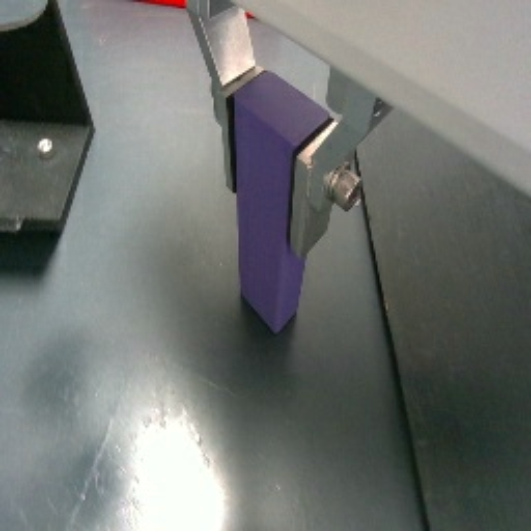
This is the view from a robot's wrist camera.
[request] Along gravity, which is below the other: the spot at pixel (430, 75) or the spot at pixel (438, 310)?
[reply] The spot at pixel (438, 310)
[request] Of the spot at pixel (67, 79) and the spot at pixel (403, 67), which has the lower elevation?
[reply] The spot at pixel (67, 79)
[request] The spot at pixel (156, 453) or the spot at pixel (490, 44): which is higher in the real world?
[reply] The spot at pixel (490, 44)
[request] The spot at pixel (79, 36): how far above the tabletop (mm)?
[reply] Approximately 0 mm
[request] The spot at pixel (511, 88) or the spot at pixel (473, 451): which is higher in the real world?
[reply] The spot at pixel (511, 88)
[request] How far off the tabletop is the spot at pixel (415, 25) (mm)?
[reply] Approximately 144 mm
